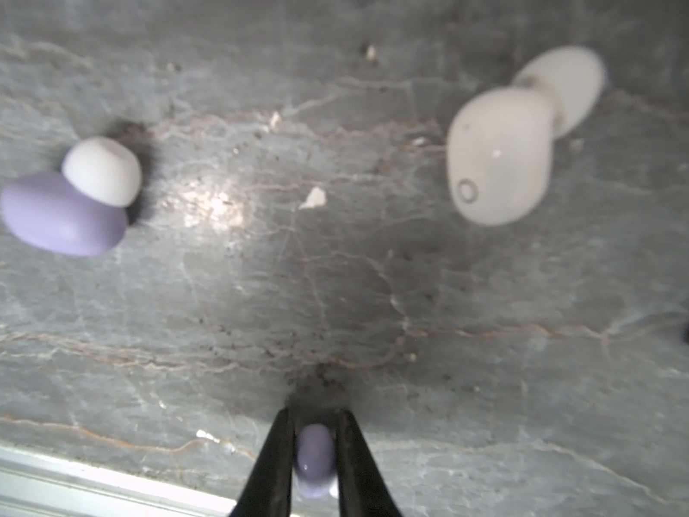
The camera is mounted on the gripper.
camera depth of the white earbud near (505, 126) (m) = 0.05
